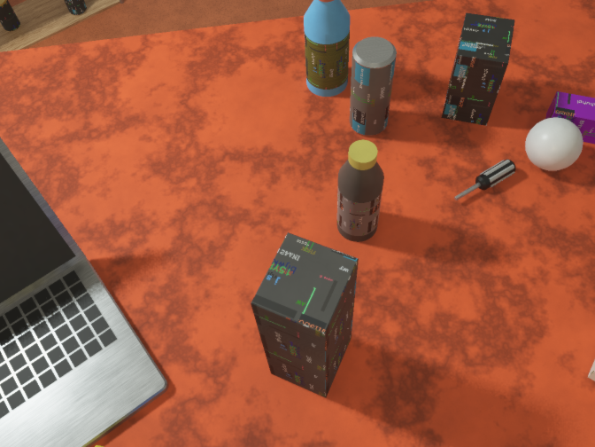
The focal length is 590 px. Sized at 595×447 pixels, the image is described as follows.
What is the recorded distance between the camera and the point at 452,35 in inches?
35.74

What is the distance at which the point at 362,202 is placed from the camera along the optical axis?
655 millimetres

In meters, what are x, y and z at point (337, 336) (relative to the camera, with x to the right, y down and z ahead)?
(0.037, 0.105, 0.549)

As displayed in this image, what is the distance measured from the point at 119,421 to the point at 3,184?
28.5 centimetres

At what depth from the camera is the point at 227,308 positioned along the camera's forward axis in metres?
0.695

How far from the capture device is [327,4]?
2.424 feet

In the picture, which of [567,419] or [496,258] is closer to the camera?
[567,419]

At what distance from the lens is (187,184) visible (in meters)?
0.789

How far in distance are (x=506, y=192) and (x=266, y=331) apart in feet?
1.307

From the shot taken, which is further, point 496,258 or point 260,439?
point 496,258

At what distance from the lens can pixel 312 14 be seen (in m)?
0.753

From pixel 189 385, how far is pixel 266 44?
0.534 metres

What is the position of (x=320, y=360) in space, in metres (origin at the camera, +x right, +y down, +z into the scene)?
(0.020, 0.123, 0.531)

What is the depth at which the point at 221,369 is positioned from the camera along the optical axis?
2.158ft

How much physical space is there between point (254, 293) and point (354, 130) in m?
0.273

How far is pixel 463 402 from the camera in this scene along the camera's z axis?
2.061 ft
